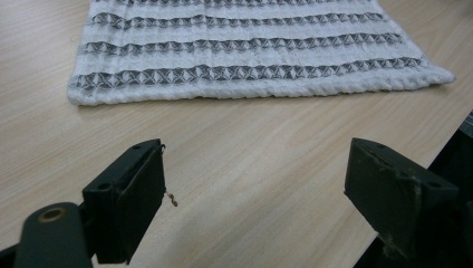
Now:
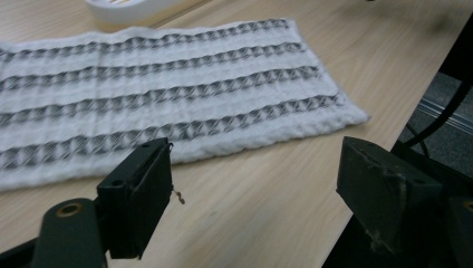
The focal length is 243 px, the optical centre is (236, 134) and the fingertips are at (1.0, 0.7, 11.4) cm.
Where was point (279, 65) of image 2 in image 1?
[364, 30]
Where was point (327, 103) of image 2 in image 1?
[412, 64]
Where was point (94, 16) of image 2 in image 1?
out of view
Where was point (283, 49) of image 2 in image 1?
[367, 18]
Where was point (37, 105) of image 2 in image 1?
[159, 41]
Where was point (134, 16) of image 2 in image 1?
out of view
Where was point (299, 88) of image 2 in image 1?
[385, 50]
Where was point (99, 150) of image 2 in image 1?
[220, 77]
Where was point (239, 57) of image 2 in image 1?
[327, 21]
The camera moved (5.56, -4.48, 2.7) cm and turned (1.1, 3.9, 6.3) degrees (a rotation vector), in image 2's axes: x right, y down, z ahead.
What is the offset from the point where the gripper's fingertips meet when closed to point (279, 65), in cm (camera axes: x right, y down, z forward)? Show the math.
Same point in image 1: (364, 30)
Lens distortion: small
Without the rotation = (364, 30) rotated by (-1.1, -3.9, -6.3) degrees = (331, 27)
Disparity in x = 331 - 279 = 52 px
Pixels from centre = 331 - 236 = 95 px
Depth = (focal length × move right - pixels from centre × move ahead) / disparity = (243 × 5.56 - 95 × 2.7) / 52 = (1351.08 - 256.5) / 52 = 1094.58 / 52 = 21.0 cm
Right of the camera = (x - centre x) × depth / focal length = (279 - 236) × 21.0 / 243 = 3.7 cm
Down from the camera = (y - centre y) × depth / focal length = (65 - 134) × 21.0 / 243 = -6.0 cm
Offset = (right, down, depth) - fingertips = (3.7, -6.0, 21.0) - (1.0, 0.7, 11.4) = (2.7, -6.7, 9.6) cm
Between the fingers? no
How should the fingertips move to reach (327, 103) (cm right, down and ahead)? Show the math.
Same point in image 1: (412, 64)
Lens distortion: small
Without the rotation = (412, 64) rotated by (-1.1, -3.9, -6.3) degrees = (379, 55)
Disparity in x = 379 - 327 = 52 px
Pixels from centre = 379 - 236 = 143 px
Depth = (focal length × move right - pixels from centre × move ahead) / disparity = (243 × 5.56 - 143 × 2.7) / 52 = (1351.08 - 386.1) / 52 = 964.98 / 52 = 18.6 cm
Right of the camera = (x - centre x) × depth / focal length = (327 - 236) × 18.6 / 243 = 7.0 cm
Down from the camera = (y - centre y) × depth / focal length = (103 - 134) × 18.6 / 243 = -2.4 cm
Offset = (right, down, depth) - fingertips = (7.0, -2.4, 18.6) - (1.0, 0.7, 11.4) = (6.0, -3.1, 7.2) cm
Between the fingers? no
